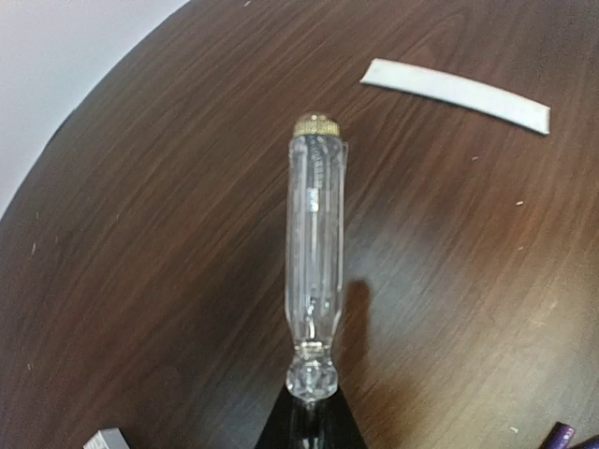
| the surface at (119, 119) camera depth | 12 in. |
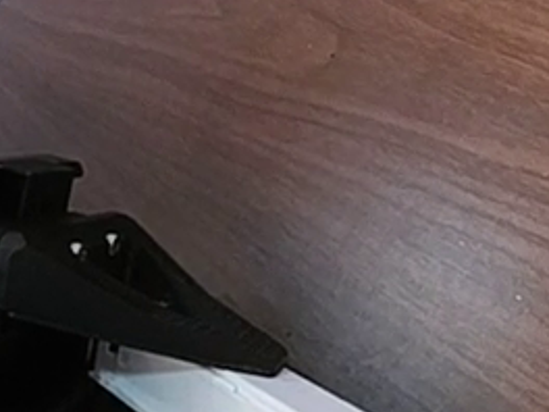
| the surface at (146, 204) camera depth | 12 in. |
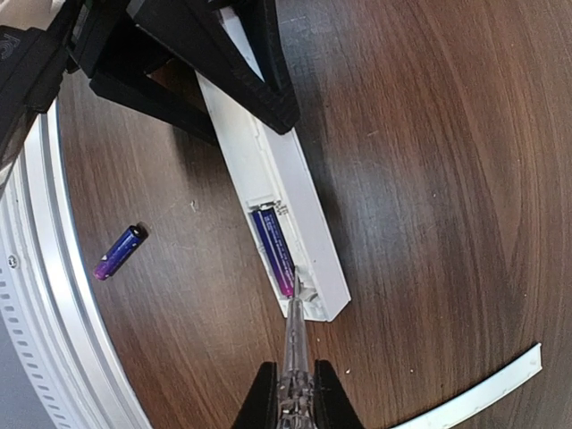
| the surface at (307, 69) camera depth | 6 in. |
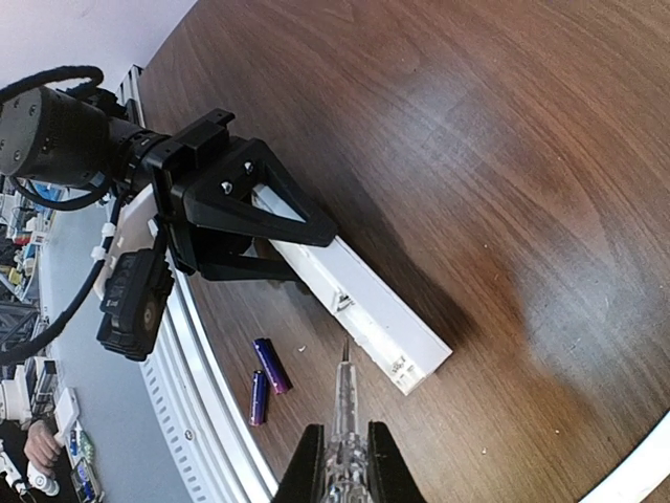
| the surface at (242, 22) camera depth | 14 in. |
